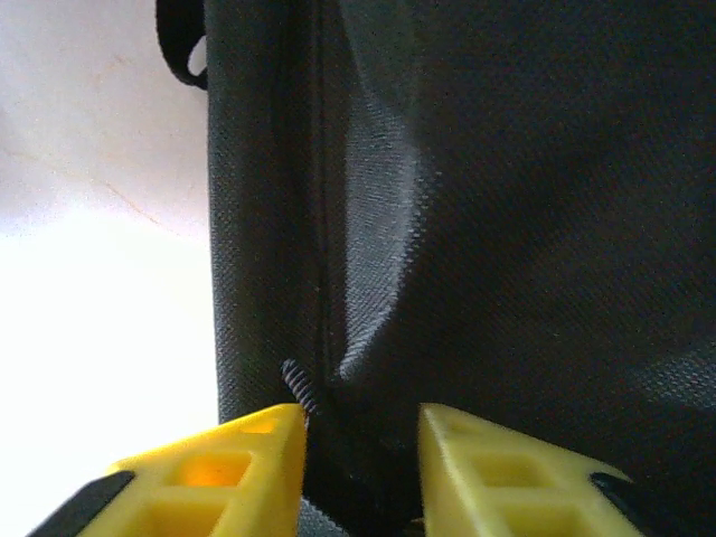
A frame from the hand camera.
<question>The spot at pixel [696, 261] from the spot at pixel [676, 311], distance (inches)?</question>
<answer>~0.5 inches</answer>
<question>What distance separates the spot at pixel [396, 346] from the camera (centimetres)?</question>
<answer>~9.9 centimetres</answer>
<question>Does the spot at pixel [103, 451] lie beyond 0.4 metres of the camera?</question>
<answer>No</answer>
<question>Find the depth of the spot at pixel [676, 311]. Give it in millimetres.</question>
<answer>~99 millimetres</answer>
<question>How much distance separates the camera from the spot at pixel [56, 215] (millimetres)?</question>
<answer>~167 millimetres</answer>
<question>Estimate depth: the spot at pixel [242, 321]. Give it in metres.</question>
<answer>~0.107 metres</answer>
